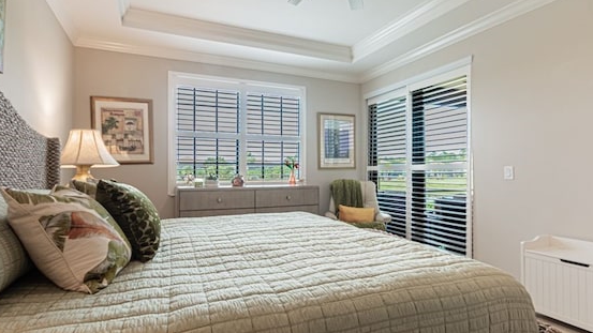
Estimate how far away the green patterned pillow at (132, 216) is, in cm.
142.4
